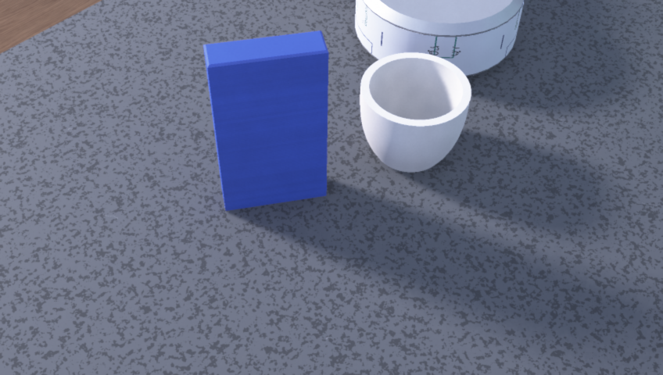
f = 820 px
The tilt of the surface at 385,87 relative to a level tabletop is 84°.
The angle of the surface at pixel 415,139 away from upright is 2°.
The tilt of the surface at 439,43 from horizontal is 90°.
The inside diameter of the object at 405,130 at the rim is 40 millimetres.
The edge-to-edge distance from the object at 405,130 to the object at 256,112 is 21 millimetres.
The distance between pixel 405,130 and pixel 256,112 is 66 millimetres.
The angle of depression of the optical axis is 48°.
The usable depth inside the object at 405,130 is 33 millimetres.
